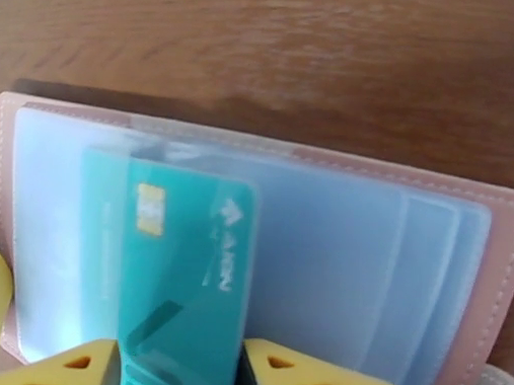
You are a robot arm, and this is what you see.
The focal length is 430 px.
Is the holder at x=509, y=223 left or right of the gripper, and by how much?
65 mm right
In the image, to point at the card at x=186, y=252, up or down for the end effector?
up
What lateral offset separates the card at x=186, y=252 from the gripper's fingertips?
4 mm left
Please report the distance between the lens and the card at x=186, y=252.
88 mm
